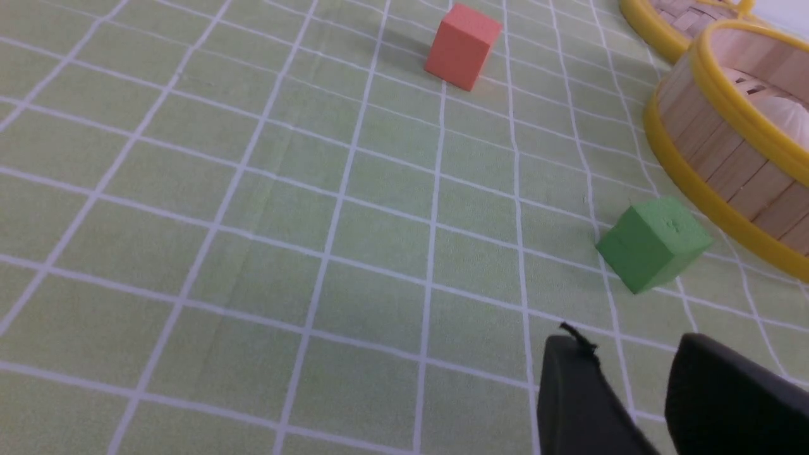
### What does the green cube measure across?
2.0 inches

